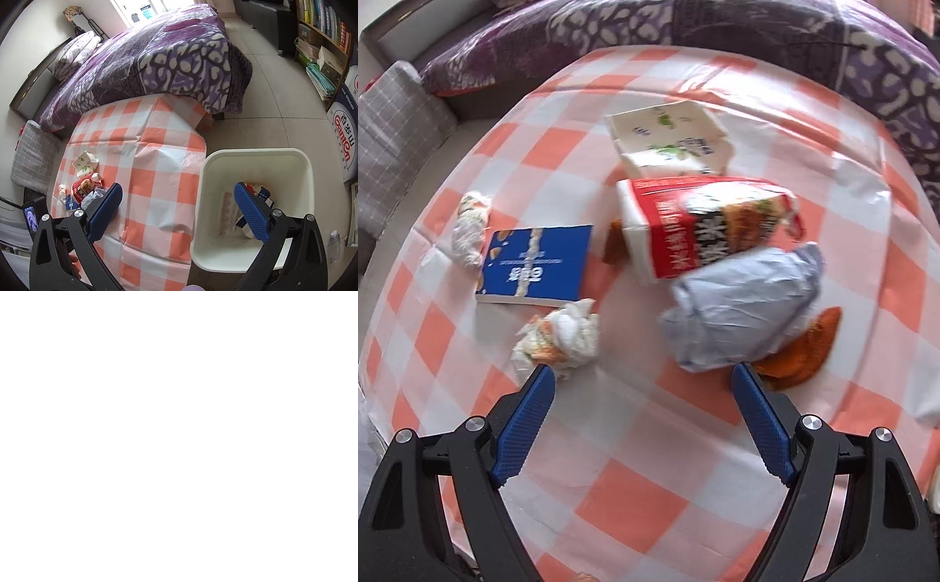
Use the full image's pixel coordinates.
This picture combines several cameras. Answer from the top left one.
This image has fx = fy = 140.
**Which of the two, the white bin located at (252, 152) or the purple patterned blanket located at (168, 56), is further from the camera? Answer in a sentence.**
Of the two, the white bin located at (252, 152) and the purple patterned blanket located at (168, 56), the farther is the purple patterned blanket.

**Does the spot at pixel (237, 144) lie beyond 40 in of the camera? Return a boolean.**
false

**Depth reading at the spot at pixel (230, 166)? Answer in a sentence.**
The camera depth at the spot at pixel (230, 166) is 10.7 in.

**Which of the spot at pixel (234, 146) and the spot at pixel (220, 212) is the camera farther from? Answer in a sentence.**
Out of the spot at pixel (234, 146) and the spot at pixel (220, 212), the one further from the camera is the spot at pixel (234, 146).

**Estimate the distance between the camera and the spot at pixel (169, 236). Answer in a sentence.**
The spot at pixel (169, 236) has a depth from the camera of 8.1 in.

